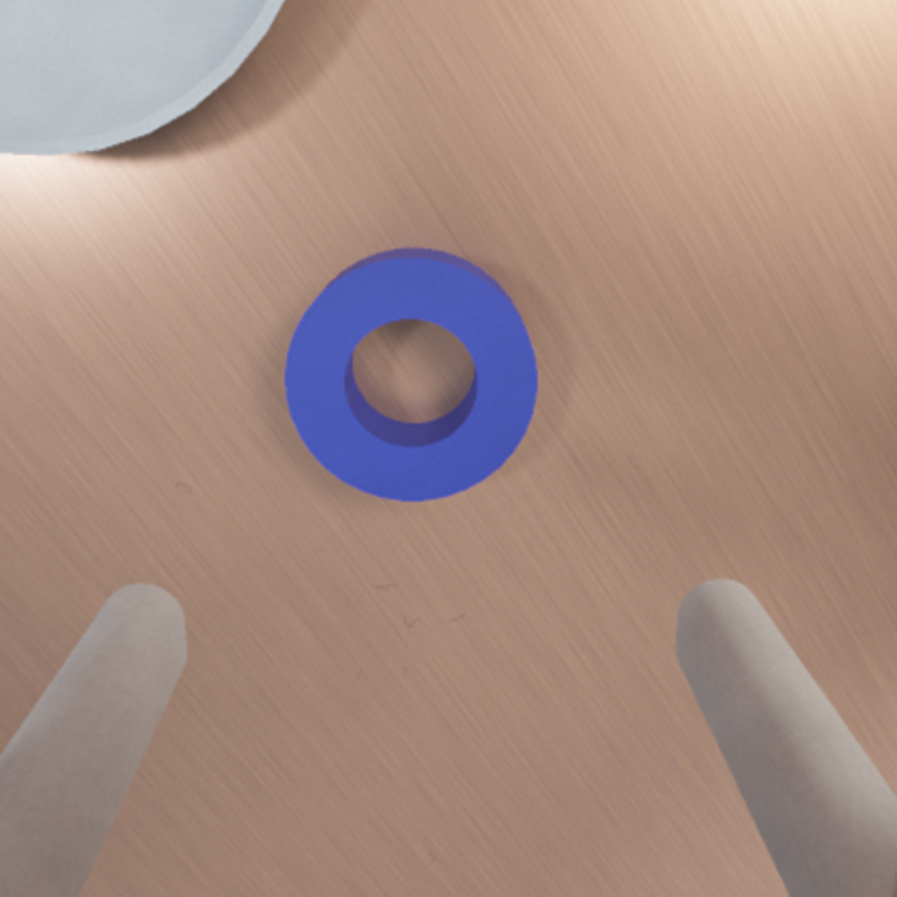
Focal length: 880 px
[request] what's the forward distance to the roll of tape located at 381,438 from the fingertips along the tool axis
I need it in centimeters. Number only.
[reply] 10.1
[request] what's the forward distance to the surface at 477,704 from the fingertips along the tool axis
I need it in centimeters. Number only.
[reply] 11.8
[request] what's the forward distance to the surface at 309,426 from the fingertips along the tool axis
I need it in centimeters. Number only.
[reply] 10.0
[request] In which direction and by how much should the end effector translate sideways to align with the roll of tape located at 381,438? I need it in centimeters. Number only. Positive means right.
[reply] -1.2
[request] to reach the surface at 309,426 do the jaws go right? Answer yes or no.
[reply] no
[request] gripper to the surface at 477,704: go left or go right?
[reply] right
